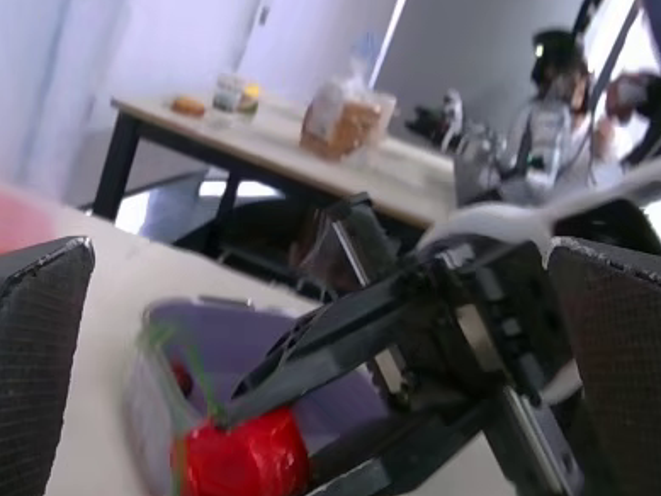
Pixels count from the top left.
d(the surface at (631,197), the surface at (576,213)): 16 mm
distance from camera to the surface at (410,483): 164 mm
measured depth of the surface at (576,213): 173 mm
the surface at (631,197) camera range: 158 mm
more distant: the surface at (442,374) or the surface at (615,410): The surface at (442,374)
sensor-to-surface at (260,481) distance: 124 mm
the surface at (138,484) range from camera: 385 mm
